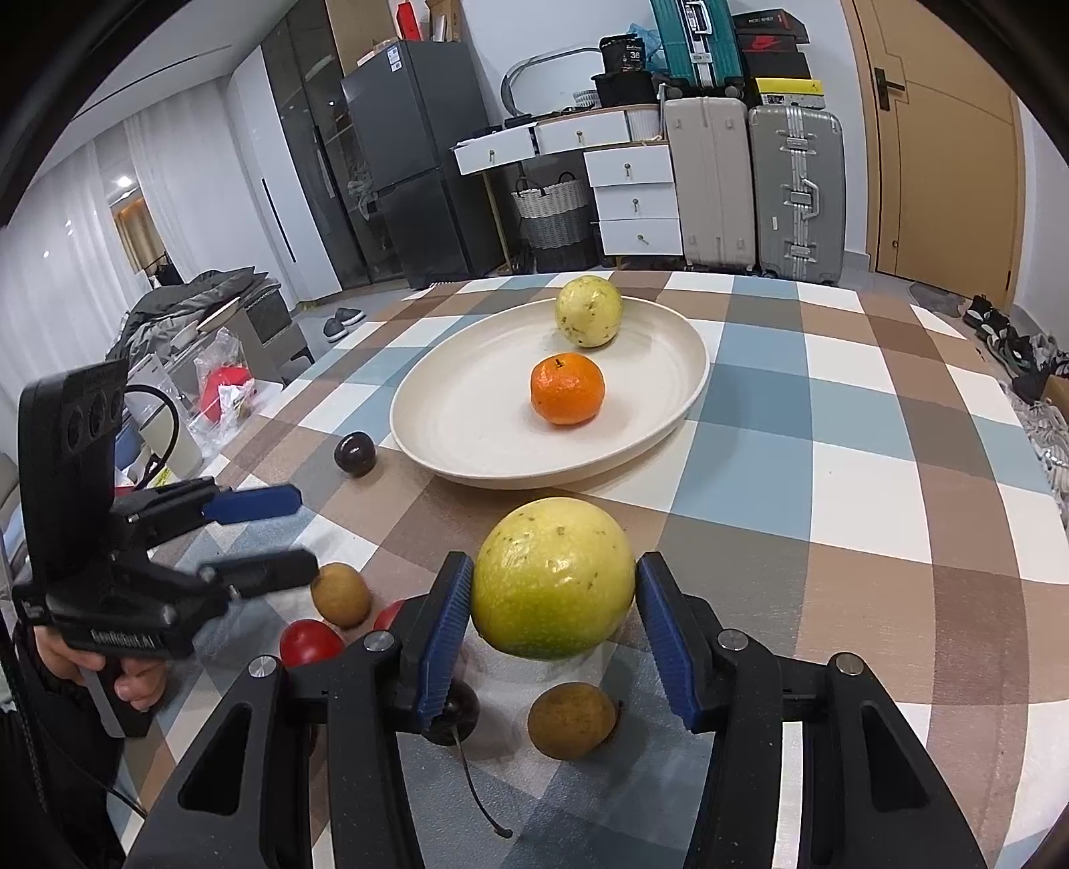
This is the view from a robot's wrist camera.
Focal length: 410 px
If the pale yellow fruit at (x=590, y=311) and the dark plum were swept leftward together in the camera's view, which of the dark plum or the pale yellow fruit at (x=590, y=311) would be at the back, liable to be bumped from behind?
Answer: The pale yellow fruit.
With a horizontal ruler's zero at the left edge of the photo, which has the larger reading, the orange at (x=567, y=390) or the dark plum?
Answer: The orange.
